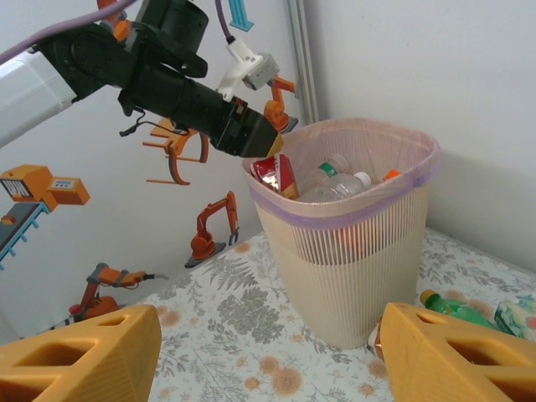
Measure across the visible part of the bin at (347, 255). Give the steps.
Physical size: about 23.8 cm
Opposite edges: (275, 257), (427, 201)
Size in pixels = sqrt((427 - 275)^2 + (257 - 201)^2) = 162 px
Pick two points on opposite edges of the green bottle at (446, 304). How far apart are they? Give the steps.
Physical size: about 9.9 cm
Opposite edges: (420, 296), (484, 317)
Size in pixels = sqrt((484 - 420)^2 + (317 - 296)^2) = 67 px
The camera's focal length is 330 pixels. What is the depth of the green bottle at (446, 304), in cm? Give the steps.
Distance from the camera = focal length * physical size / size in pixels = 330 * 9.9 / 67 = 48.8 cm
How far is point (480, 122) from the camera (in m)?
0.593
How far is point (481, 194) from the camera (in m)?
0.649
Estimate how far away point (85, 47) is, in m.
0.303
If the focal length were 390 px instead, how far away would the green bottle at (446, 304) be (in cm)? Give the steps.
Distance from the camera = focal length * physical size / size in pixels = 390 * 9.9 / 67 = 57.6 cm
